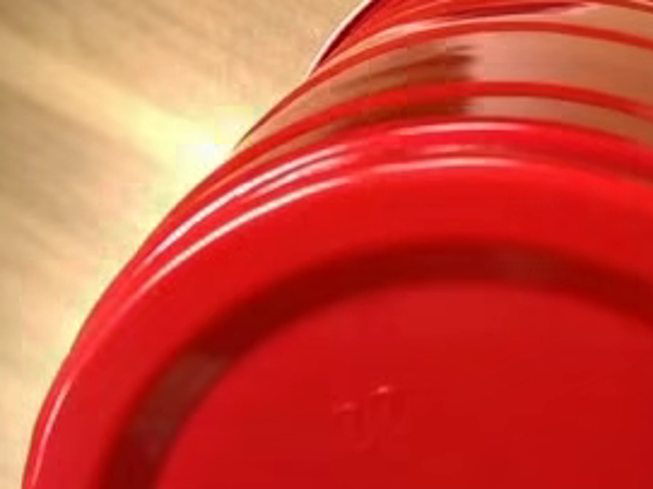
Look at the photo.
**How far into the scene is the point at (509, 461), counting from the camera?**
60 millimetres

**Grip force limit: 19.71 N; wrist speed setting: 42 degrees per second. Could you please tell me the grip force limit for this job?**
19.71 N

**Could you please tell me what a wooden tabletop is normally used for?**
Placing things on.

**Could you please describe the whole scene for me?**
A shiny red round object, with a recessed flat face and ridged sides, fills much of the view. It is seen very close up, and behind it is a pale, wood-like surface with a bright patch of reflected light.

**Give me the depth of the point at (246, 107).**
246 millimetres

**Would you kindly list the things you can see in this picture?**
I can see a glossy, round, ridged object and a light wood-like surface.

